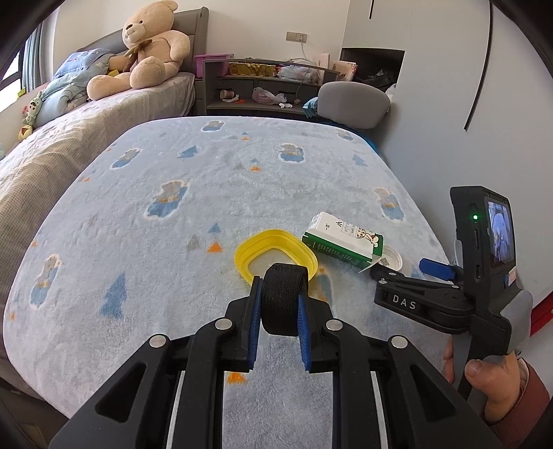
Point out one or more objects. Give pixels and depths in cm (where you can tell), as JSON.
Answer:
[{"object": "yellow lid", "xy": [277, 256], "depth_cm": 22.3}, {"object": "teddy bear", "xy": [145, 45]}, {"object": "blue fleece blanket", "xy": [173, 242], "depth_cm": 21.9}]

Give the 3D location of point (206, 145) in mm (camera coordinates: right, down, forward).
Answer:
(-143, -182, 383)

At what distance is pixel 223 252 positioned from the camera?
21.9cm

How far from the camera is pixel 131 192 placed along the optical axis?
26.7cm

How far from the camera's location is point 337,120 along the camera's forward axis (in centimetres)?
87.2

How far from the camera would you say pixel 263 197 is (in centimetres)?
28.8

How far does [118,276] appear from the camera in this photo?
0.177 metres

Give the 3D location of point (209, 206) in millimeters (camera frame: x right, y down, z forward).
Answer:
(-88, -39, 264)

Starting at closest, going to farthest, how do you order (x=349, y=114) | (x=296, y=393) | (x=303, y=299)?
(x=303, y=299) < (x=296, y=393) < (x=349, y=114)

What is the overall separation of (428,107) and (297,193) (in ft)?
2.433

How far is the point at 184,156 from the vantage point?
34.6cm

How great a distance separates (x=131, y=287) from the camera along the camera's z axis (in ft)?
0.570

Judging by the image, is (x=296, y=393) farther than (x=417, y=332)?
No

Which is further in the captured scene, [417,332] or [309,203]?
[309,203]

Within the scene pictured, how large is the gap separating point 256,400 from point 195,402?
11.9 cm

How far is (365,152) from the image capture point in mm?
456

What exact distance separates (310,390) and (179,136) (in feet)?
1.666

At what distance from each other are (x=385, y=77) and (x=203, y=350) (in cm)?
174.2
